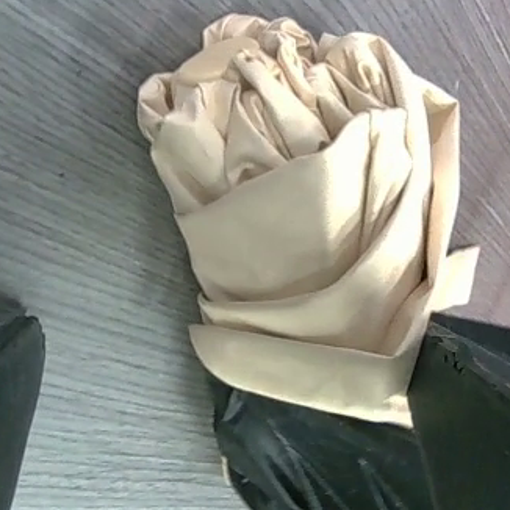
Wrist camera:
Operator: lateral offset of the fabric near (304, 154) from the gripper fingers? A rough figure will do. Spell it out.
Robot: right: nineteen millimetres
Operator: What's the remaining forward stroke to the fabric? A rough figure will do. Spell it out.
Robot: twenty-seven millimetres
